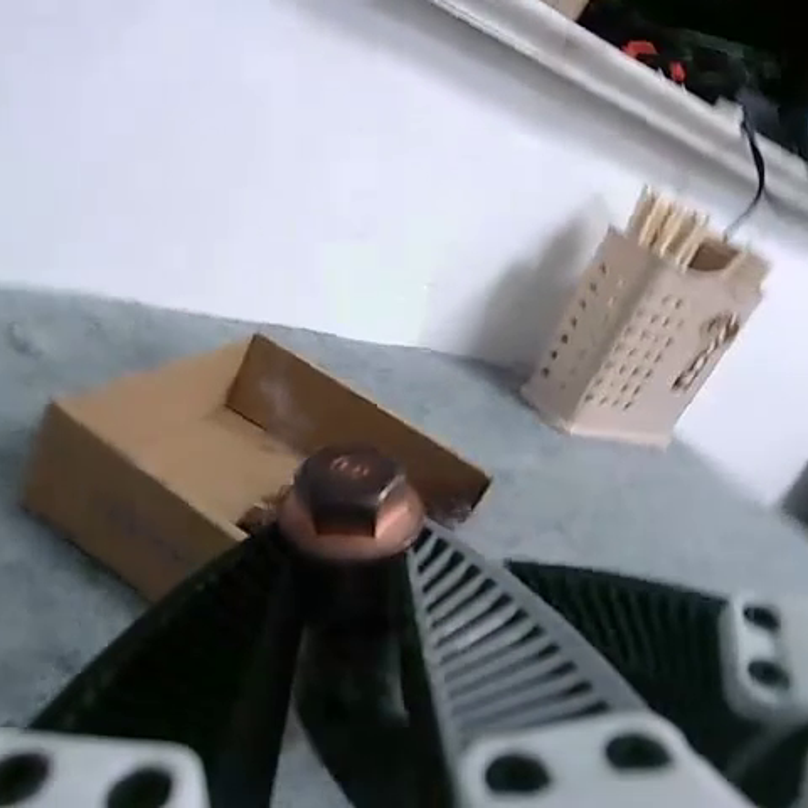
the beige perforated holder at (647, 337), width 13.3 cm
Length of the beige perforated holder at (647, 337) (longest side)? 19.6 cm
Checking: how far is the beige perforated holder at (647, 337) from my camera right now? 59.3 cm
